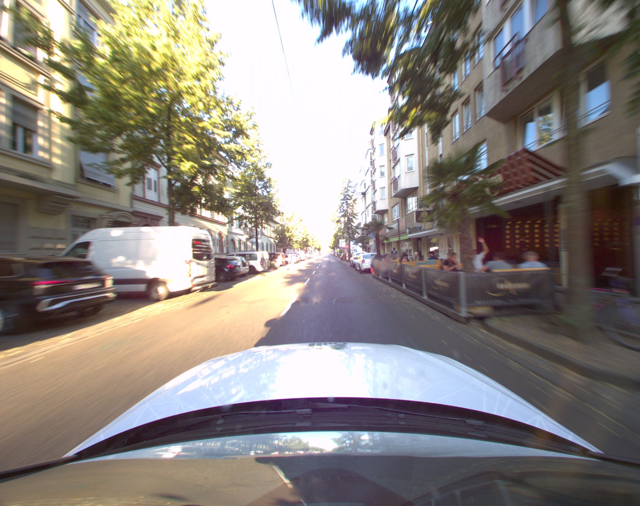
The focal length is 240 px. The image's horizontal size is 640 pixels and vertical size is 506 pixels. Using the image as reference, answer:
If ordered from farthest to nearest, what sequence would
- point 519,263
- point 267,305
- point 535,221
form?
point 535,221, point 267,305, point 519,263

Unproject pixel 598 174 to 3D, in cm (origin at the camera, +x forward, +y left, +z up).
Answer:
(562, -642, 178)

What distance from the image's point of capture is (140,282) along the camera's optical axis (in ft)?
27.2

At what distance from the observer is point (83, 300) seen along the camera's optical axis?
18.3 ft

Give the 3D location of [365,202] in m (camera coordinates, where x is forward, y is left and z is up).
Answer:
(42.85, -7.26, 8.67)

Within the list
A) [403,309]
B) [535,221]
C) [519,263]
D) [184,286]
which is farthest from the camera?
[535,221]

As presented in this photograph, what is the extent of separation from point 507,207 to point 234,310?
10.7m

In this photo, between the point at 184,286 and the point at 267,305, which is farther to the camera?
the point at 184,286

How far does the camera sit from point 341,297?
8.19 meters

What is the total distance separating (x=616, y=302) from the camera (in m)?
3.37

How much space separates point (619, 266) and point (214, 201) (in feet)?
59.6

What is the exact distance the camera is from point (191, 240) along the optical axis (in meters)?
8.62

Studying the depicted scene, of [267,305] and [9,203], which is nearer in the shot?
[267,305]

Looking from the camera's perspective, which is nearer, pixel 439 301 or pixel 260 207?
pixel 439 301

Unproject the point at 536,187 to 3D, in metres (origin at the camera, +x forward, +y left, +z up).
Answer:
(7.11, -6.30, 1.88)

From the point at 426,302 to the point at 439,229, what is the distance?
2018 millimetres

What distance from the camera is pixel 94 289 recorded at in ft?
19.1

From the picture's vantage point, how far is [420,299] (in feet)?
23.8

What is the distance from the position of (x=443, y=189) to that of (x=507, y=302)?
2762 mm

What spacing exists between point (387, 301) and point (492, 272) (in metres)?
3.05

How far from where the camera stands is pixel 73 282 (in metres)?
5.48

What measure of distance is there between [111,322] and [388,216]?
91.3ft

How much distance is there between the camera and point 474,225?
12380mm
